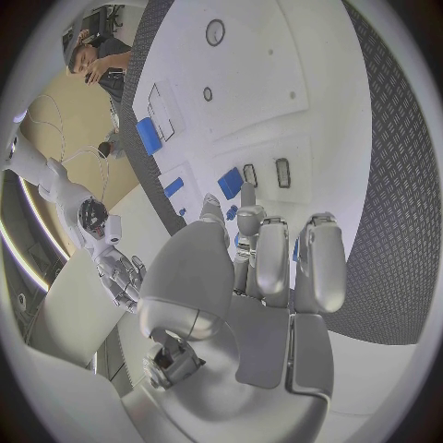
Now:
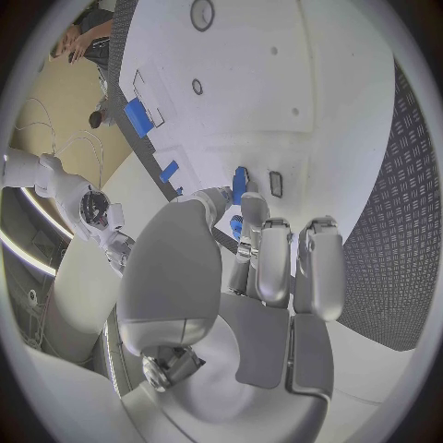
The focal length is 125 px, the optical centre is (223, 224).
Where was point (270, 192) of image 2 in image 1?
[278, 184]
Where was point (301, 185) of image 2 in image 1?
[307, 166]
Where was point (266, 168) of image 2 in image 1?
[272, 158]
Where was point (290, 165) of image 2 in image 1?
[294, 147]
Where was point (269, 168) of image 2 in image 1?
[274, 157]
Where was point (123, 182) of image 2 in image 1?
[125, 214]
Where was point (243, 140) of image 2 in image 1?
[248, 138]
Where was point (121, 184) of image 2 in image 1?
[123, 215]
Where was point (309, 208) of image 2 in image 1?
[318, 192]
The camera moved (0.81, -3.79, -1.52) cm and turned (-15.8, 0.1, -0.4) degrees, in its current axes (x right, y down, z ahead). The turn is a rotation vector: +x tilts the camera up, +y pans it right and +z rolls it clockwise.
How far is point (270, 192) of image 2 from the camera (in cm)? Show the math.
Match in image 1: (278, 184)
Lens distortion: too large to triangulate
Depth by eye ≈ 12.2 cm
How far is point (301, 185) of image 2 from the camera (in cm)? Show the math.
Match in image 1: (307, 166)
Lens distortion: too large to triangulate
Depth by eye ≈ 9.3 cm
